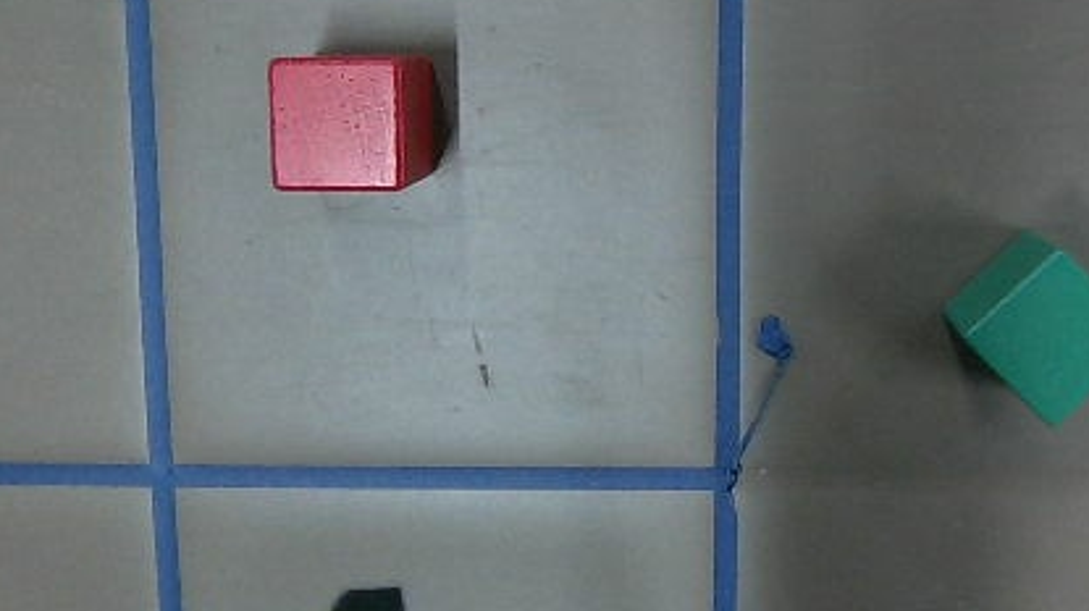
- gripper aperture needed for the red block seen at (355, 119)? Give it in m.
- 0.048m
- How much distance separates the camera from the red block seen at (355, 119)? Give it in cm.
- 44.4cm
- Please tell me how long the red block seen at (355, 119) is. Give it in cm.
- 6.7cm
